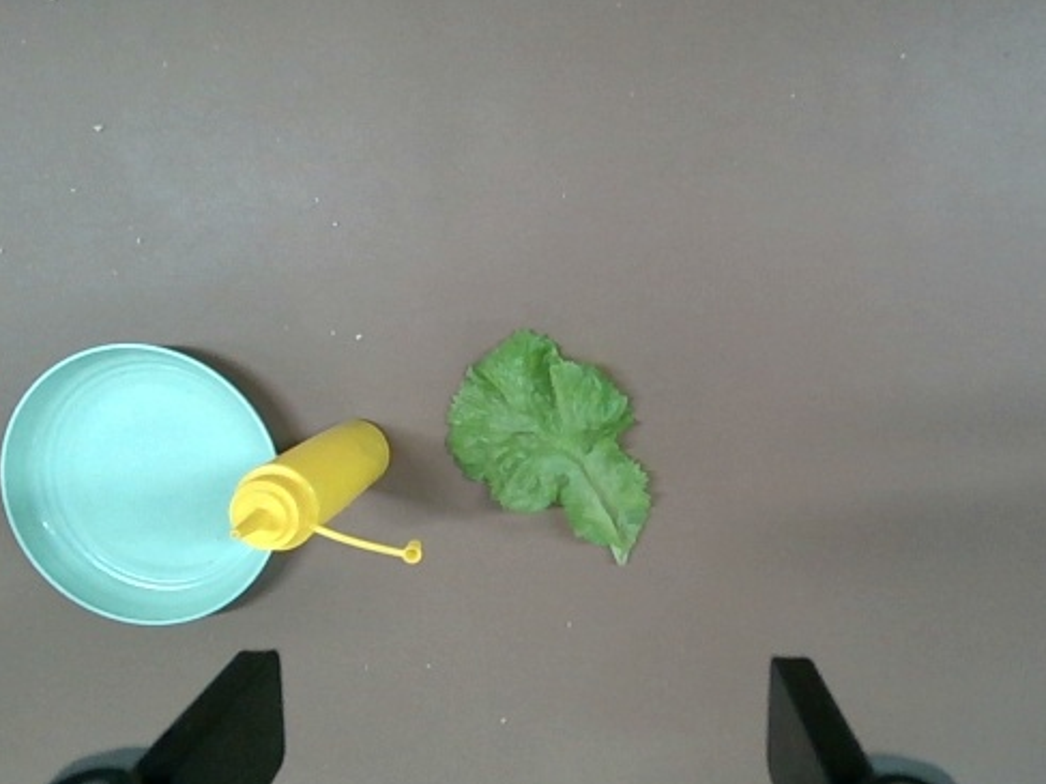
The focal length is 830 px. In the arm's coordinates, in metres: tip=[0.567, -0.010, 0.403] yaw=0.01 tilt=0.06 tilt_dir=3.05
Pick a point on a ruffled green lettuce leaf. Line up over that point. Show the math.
Ruffled green lettuce leaf: pixel (546, 441)
Spot straight below the gripper: (599, 400)
Offset right in the picture ≈ -0.035 m
Offset up in the picture ≈ -0.029 m
Picture right, in the arm's axes = (cos(yaw), sin(yaw)) = (cos(0.01), sin(0.01)) = (1.000, 0.010)
Picture up, in the arm's axes = (-sin(yaw), cos(yaw)) = (-0.010, 1.000)
Move = offset right × picture right + offset up × picture up = -0.035 × (1.000, 0.010) + (-0.029) × (-0.010, 1.000) = (-0.035, -0.029) m
Goal = tip + move = (0.567, -0.010) + (-0.035, -0.029) = (0.532, -0.039) m
Distance to move = √((-0.035)² + (-0.029)²) = 0.045 m
Lined up already (within 0.02 m)? 0.045 ≥ 0.02, so no
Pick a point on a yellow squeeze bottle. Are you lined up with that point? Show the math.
Yellow squeeze bottle: pixel (308, 482)
Spot straight below the gripper: (599, 400)
Offset right in the picture ≈ -0.151 m
Offset up in the picture ≈ -0.027 m
Picture right, in the arm's axes = (cos(yaw), sin(yaw)) = (cos(0.01), sin(0.01)) = (1.000, 0.010)
Picture up, in the arm's axes = (-sin(yaw), cos(yaw)) = (-0.010, 1.000)
Move = offset right × picture right + offset up × picture up = -0.151 × (1.000, 0.010) + (-0.027) × (-0.010, 1.000) = (-0.151, -0.029) m
Goal = tip + move = (0.567, -0.010) + (-0.151, -0.029) = (0.416, -0.039) m
Distance to move = √((-0.151)² + (-0.029)²) = 0.154 m
Lined up (within 0.02 m)? 0.154 ≥ 0.02, so no
